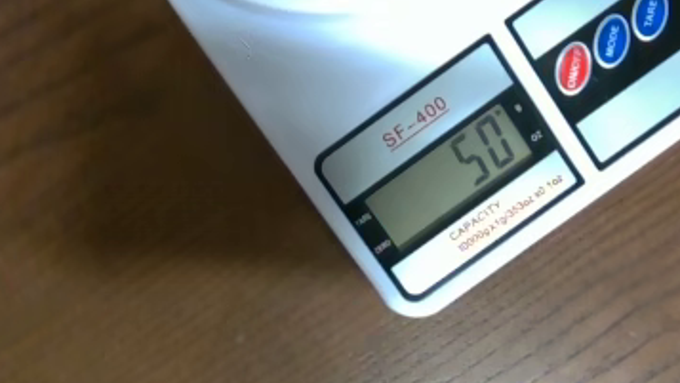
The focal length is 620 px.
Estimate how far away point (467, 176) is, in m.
0.194
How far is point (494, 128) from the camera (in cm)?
19.3
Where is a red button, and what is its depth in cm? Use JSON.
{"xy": [574, 61], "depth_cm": 19.1}
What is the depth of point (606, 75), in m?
0.192
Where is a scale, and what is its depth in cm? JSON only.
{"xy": [465, 75], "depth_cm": 19.0}
